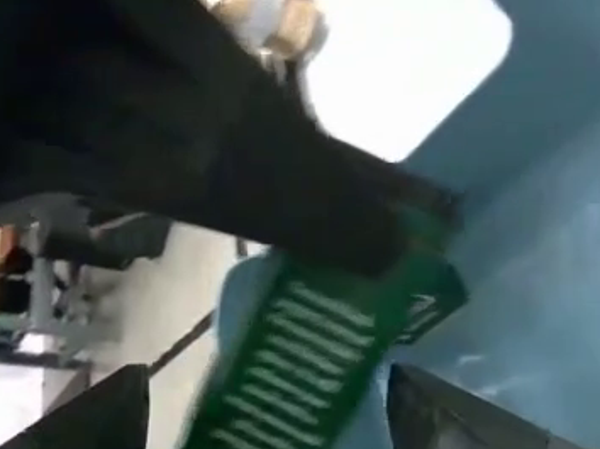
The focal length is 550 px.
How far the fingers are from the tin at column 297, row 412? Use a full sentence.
Right now, the tin at column 297, row 412 is 9 mm from the gripper tips.
